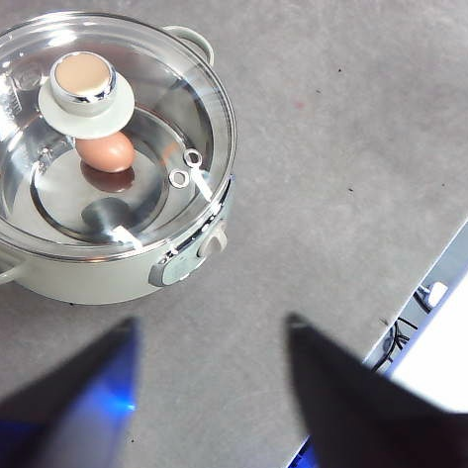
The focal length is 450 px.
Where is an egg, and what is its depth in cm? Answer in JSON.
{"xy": [106, 151], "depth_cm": 39.2}
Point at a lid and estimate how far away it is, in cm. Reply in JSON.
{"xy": [7, 147], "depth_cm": 42.0}
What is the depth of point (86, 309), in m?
0.449
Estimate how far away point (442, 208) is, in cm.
55.1
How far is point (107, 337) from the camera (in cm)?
11.4
